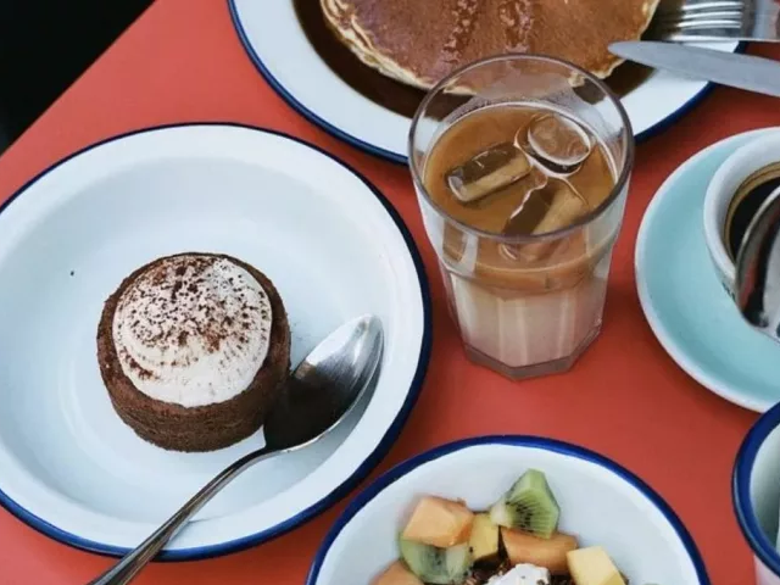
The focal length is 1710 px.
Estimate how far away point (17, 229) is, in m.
0.733
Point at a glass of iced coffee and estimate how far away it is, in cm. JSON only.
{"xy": [522, 206], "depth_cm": 67.0}
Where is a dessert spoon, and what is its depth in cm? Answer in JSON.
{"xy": [282, 435], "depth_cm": 69.3}
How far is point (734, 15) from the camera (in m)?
0.777
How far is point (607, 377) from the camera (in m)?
0.717
